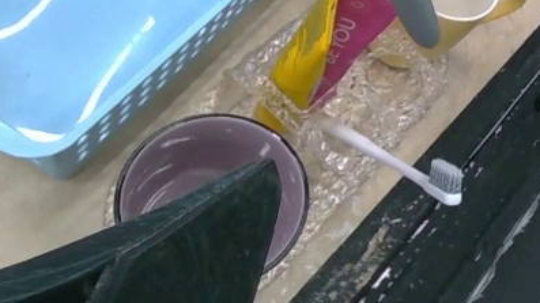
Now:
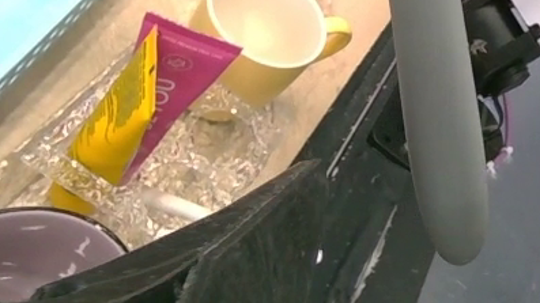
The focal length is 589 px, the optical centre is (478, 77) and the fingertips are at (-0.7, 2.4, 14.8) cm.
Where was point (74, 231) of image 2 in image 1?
[257, 137]
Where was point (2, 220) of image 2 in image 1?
[208, 122]
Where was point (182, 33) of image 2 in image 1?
out of view
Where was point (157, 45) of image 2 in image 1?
out of view
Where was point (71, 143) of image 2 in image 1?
[272, 67]
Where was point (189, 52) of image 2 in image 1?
out of view
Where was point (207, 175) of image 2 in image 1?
[377, 113]
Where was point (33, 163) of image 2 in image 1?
[239, 79]
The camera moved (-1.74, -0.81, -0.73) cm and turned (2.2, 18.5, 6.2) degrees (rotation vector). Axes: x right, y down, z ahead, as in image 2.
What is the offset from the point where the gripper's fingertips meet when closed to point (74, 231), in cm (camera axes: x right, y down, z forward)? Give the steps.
Match in image 1: (257, 137)
Lens distortion: too large to triangulate
Estimated depth ≈ 27.1 cm
Right of the camera ≈ -18.9 cm
Down from the camera ≈ 7.2 cm
From the fingertips = (right, down, depth) − fingertips = (-18.9, 7.2, 27.1) − (-0.7, 2.4, 14.8) = (-18.2, 4.8, 12.3) cm
Would the fingertips close on that exact spot? no
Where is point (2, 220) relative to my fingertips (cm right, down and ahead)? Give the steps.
Match in image 1: (208, 122)
Lens distortion: too large to triangulate
Estimated depth ≈ 25.2 cm
Right of the camera ≈ -20.7 cm
Down from the camera ≈ 6.2 cm
From the fingertips = (right, down, depth) − fingertips = (-20.7, 6.2, 25.2) − (-0.7, 2.4, 14.8) = (-20.0, 3.8, 10.4) cm
Would the fingertips close on that exact spot? no
